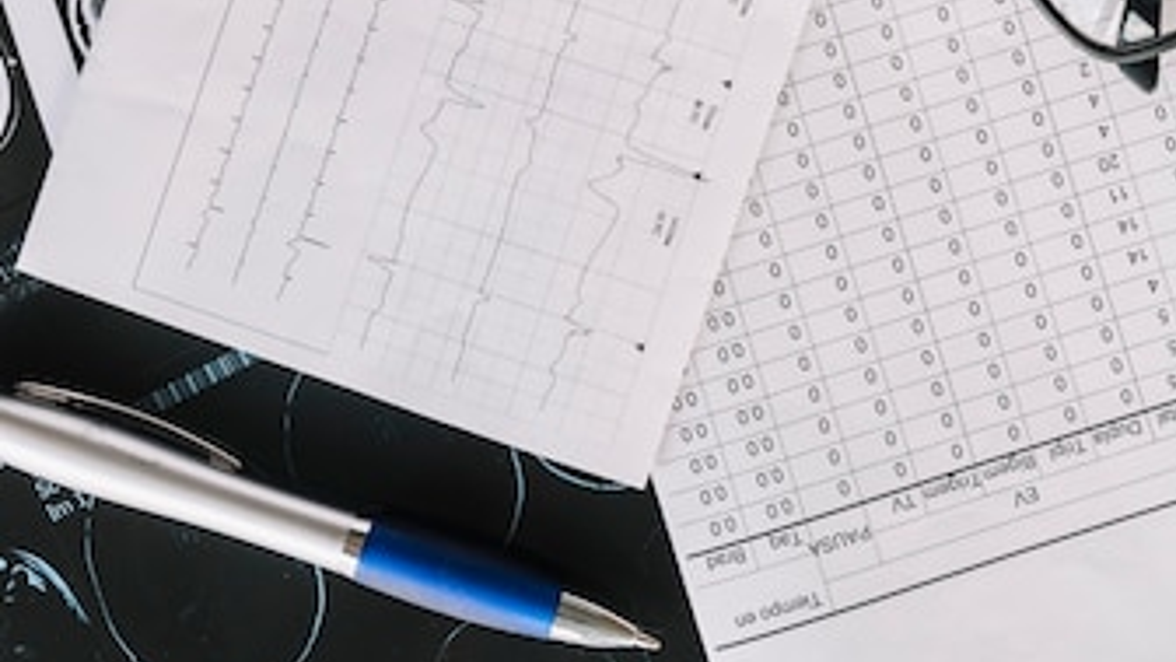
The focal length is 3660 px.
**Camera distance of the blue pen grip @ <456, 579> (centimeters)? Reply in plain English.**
In camera coordinates, the blue pen grip @ <456, 579> has a depth of 67.9 cm.

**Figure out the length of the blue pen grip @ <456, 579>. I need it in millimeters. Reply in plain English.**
The real-world length of the blue pen grip @ <456, 579> comes to approximately 38 mm.

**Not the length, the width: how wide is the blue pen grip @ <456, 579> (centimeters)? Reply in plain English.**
The breadth of the blue pen grip @ <456, 579> is about 1.3 cm.

